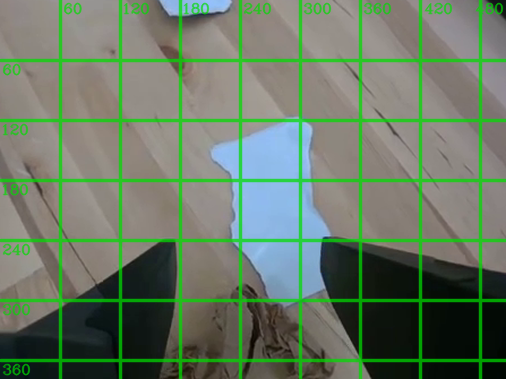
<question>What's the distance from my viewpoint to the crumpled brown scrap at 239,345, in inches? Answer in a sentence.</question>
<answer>The depth of the crumpled brown scrap at 239,345 is 8 inches.</answer>
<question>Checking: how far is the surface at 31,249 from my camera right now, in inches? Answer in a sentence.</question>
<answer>The distance from the camera to the surface at 31,249 is 8 inches.</answer>
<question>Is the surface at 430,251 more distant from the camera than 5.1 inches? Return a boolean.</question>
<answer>True</answer>
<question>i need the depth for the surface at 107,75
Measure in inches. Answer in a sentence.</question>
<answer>The surface at 107,75 sits 9 inches from the camera.</answer>
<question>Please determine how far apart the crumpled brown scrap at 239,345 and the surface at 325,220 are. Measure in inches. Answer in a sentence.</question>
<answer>Between the crumpled brown scrap at 239,345 and the surface at 325,220, the distance is 4 inches.</answer>
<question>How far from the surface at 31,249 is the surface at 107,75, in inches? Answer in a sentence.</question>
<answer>As the crow flies, the surface at 107,75 to the surface at 31,249 is 5 inches.</answer>
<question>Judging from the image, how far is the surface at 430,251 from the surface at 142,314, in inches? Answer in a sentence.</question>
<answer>The surface at 142,314 lies at a distance from the surface at 430,251 of about 8 inches.</answer>
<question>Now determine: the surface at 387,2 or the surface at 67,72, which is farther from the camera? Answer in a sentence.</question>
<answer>Comparing the surface at 387,2 with the surface at 67,72, the object at greater depth is the surface at 387,2.</answer>
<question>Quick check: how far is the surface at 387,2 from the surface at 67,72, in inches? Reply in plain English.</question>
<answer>Straight-line distance, the surface at 387,2 to the surface at 67,72: 9 inches.</answer>
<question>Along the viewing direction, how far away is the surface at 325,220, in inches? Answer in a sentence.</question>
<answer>The distance from the camera to the surface at 325,220 is 9 inches.</answer>
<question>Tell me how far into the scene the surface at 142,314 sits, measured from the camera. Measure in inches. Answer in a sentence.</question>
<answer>Measured from the camera, the surface at 142,314 is 3 inches away.</answer>
